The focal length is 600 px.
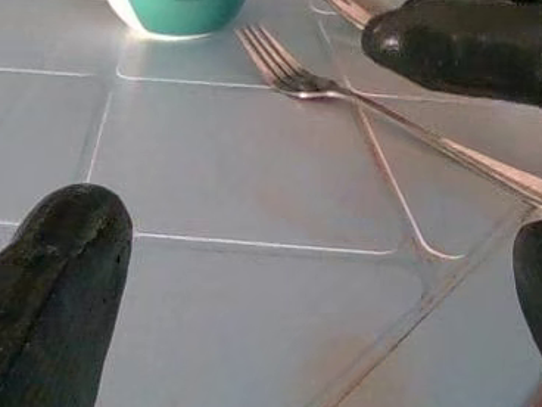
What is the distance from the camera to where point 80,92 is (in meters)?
0.267

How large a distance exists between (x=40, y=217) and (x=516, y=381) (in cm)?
12.4

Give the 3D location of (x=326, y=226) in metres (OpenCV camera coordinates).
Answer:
(0.018, 0.007, 0.196)

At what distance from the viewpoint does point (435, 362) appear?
0.154m

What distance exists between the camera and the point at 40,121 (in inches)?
9.68

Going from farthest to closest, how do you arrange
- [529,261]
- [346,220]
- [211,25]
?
[211,25] → [346,220] → [529,261]

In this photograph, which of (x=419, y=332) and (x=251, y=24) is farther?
(x=251, y=24)

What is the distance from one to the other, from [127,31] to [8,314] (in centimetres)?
28.1

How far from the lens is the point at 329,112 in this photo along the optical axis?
257 mm

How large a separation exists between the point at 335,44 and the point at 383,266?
16.9 centimetres

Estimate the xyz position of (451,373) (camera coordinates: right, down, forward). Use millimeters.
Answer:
(46, 43, 152)

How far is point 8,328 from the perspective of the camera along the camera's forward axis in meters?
0.064

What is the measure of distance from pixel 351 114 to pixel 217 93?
61 mm

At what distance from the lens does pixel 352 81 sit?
0.281 metres

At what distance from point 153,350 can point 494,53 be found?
12.4cm

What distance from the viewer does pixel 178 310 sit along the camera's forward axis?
6.49 inches

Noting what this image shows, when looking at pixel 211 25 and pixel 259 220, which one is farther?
pixel 211 25

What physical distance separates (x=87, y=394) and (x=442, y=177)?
169mm

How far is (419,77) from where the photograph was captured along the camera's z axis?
0.193m

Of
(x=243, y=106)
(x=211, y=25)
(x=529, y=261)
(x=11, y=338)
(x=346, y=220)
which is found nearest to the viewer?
(x=11, y=338)

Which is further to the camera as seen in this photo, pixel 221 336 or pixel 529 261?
pixel 221 336

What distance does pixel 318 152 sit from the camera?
0.760 feet

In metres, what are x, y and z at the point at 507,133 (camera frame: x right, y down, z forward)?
(0.100, -0.030, 0.249)
